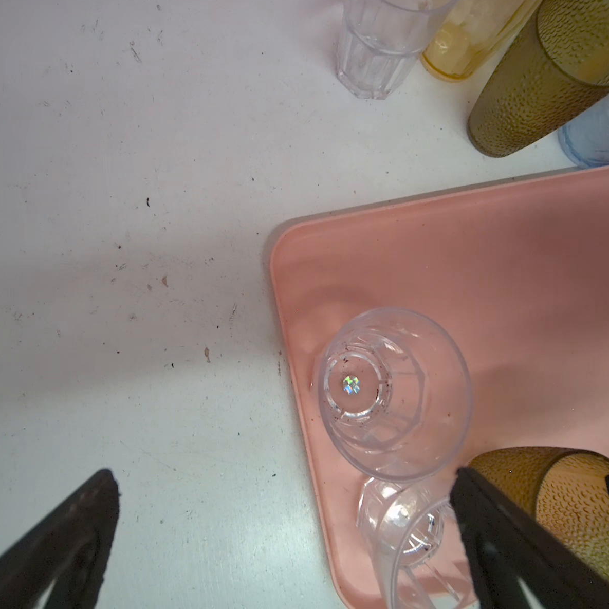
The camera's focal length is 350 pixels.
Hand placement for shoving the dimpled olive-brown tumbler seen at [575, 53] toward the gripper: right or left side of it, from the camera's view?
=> Right
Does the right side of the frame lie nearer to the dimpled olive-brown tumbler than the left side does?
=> Yes
